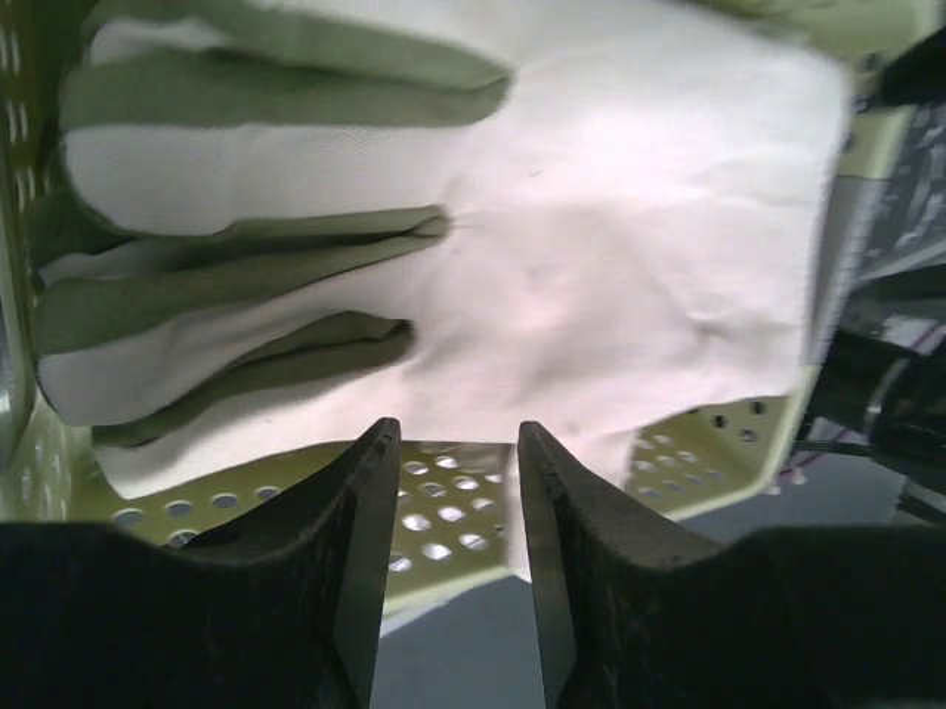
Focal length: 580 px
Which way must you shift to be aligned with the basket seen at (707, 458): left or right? right
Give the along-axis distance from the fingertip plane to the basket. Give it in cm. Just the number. 6.4
